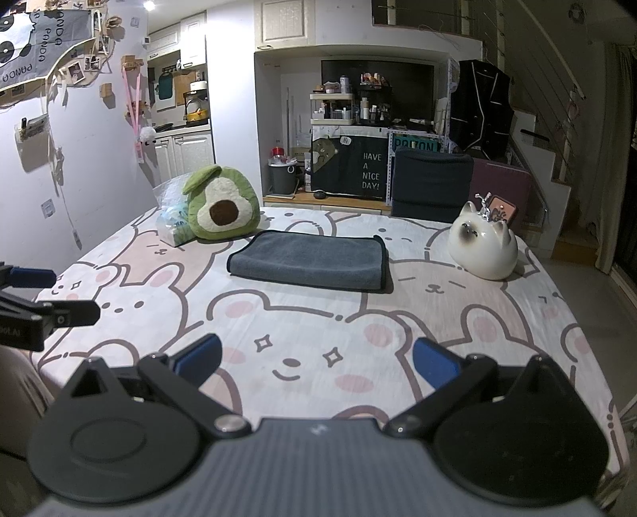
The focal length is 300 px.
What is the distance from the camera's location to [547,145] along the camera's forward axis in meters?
1.579

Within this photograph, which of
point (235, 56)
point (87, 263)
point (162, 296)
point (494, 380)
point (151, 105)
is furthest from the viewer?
point (151, 105)

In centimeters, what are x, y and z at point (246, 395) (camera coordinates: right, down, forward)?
(-8.8, 15.3, 33.3)

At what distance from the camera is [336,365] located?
0.376 metres

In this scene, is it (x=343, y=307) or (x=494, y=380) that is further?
(x=343, y=307)

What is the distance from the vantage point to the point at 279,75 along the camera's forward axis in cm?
219.9

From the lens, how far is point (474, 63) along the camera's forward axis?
1.422 meters

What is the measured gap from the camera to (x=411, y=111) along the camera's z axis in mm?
2124

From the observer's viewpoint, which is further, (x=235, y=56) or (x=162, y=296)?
(x=235, y=56)

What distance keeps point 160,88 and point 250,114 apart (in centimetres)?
151.0

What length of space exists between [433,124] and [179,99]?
8.186 feet

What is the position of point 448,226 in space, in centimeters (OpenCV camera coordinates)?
(35.0, -11.6, 73.7)

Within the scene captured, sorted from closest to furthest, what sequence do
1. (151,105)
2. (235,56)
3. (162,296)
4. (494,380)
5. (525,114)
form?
(494,380), (162,296), (525,114), (235,56), (151,105)

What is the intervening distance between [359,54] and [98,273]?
2.333 meters

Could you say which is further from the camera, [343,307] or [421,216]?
[421,216]

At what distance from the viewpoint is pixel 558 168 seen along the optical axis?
5.405ft

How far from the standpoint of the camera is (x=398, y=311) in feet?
1.513

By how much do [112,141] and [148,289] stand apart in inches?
34.61

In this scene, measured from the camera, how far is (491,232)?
499mm

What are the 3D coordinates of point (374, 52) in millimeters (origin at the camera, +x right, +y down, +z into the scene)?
(423, -1648, 1772)

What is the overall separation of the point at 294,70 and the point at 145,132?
167.2 cm

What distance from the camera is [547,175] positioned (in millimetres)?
1693

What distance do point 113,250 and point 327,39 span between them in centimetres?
191.1
